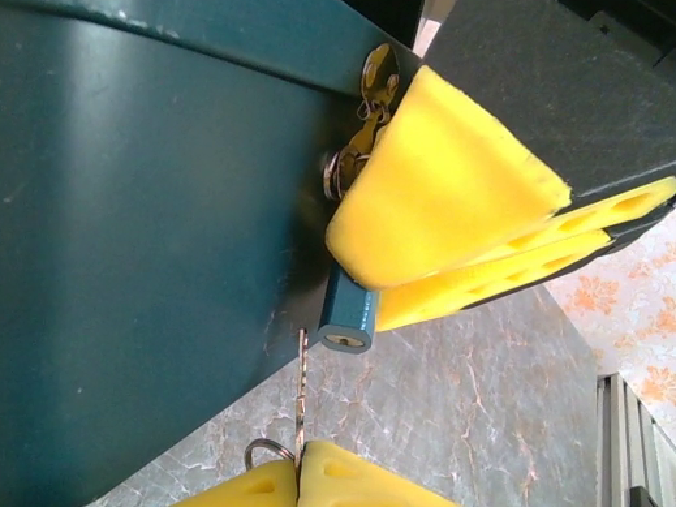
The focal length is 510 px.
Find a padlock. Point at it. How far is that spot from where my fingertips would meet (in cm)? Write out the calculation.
Where the fingertips would meet: pixel (298, 473), depth: about 9.4 cm
Padlock: pixel (347, 321), depth: about 9.6 cm
Forward = object depth - fingertip depth = 9.6 - 9.4 = 0.2 cm
Right of the fingertips: about 0.9 cm
Down from the fingertips: about -2.8 cm
Distance = sqrt(forward^2 + right^2 + down^2) = sqrt(0.2^2 + 0.9^2 + (-2.8)^2) = 2.9 cm
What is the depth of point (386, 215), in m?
0.093
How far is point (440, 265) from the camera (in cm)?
9.2
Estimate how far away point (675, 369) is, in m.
0.628
